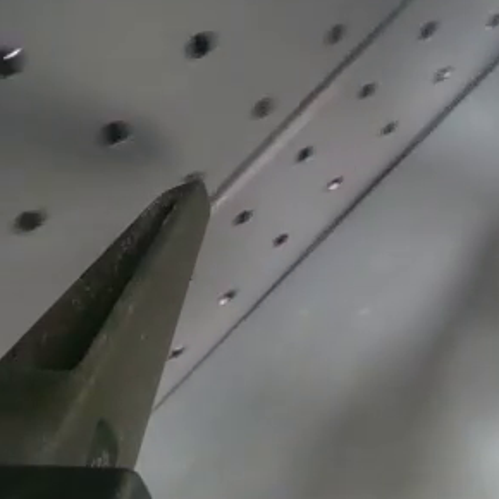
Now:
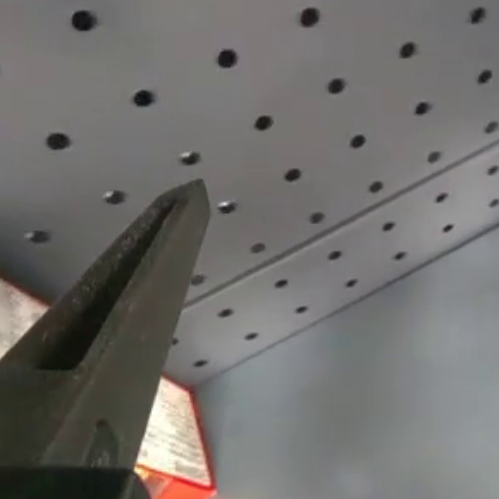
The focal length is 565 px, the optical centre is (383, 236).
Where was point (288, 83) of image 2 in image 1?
out of view
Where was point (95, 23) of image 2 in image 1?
out of view
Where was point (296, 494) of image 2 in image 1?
out of view
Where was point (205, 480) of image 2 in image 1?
out of view
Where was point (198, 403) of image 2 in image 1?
out of view
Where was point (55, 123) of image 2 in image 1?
out of view
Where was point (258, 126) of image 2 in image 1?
out of view
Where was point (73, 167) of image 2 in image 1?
out of view
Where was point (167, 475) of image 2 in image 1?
out of view
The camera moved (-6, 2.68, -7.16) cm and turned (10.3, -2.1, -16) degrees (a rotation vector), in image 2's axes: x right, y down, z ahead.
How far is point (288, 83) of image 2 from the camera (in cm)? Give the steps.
Same point in image 1: out of view, so can't triangulate
Depth ≈ 16.6 cm
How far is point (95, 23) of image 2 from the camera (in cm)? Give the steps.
Same point in image 1: out of view, so can't triangulate
Depth ≈ 13.0 cm
